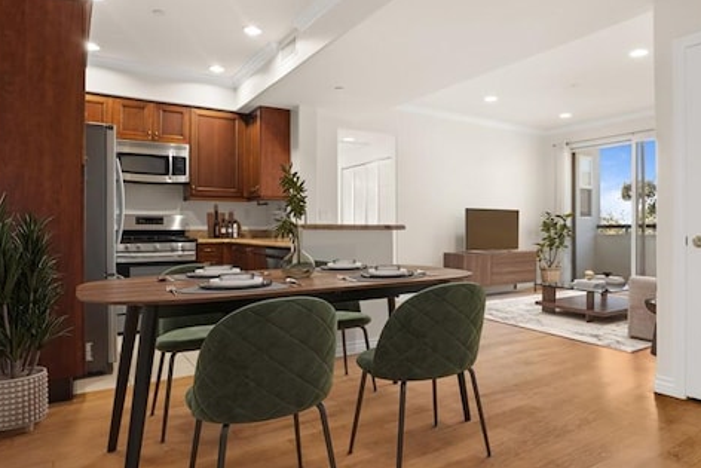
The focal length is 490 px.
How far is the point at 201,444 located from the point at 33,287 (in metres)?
1.15

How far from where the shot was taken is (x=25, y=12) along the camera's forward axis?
2.83 m

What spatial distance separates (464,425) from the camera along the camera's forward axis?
7.87 ft

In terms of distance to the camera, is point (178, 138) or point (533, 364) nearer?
point (533, 364)

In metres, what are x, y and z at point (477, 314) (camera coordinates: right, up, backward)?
(0.52, -0.33, -1.95)

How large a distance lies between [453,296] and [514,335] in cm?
290

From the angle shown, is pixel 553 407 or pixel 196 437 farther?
pixel 553 407

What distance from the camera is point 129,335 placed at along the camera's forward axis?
6.49 ft

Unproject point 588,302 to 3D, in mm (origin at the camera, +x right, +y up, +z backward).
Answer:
(2542, -728, -5020)

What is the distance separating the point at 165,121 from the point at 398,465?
4584mm

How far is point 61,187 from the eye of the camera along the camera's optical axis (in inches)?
114

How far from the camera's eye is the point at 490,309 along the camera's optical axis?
579 cm

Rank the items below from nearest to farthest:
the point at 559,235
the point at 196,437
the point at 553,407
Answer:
1. the point at 196,437
2. the point at 553,407
3. the point at 559,235

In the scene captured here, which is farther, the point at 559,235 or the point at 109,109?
the point at 559,235

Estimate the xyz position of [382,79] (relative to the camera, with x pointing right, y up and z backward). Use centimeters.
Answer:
(30, 141, -447)

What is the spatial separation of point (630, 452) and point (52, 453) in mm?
2535

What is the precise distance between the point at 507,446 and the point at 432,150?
17.7 feet

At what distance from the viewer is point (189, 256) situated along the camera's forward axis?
16.9 ft

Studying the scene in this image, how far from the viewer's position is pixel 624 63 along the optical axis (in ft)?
15.7

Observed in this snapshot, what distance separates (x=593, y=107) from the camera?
6.57m

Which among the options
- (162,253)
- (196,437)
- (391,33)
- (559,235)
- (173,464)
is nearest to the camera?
(196,437)

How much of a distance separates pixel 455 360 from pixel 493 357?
75.5 inches

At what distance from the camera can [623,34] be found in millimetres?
4074
